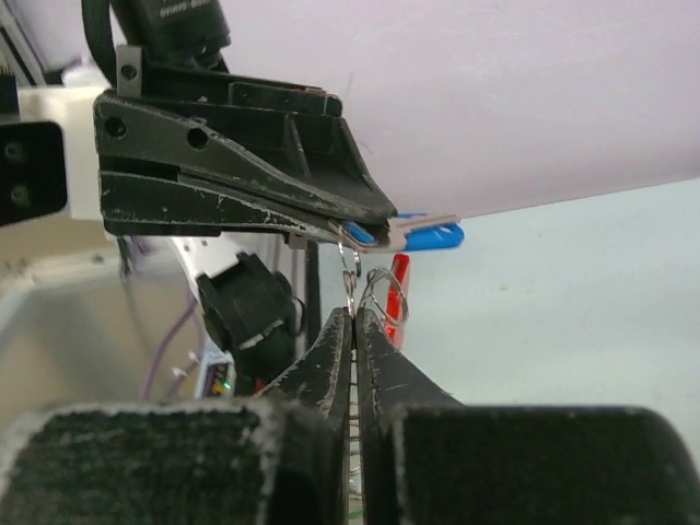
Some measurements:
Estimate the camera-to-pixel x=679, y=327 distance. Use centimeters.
51.0
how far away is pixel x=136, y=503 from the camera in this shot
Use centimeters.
3.0
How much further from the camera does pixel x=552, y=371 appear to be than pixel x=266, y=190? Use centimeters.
32.3
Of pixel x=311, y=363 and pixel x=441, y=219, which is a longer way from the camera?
pixel x=441, y=219
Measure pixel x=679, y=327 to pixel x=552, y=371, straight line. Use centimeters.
15.6
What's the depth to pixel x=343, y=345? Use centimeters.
11.0
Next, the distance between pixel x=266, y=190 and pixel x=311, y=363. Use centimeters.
9.1
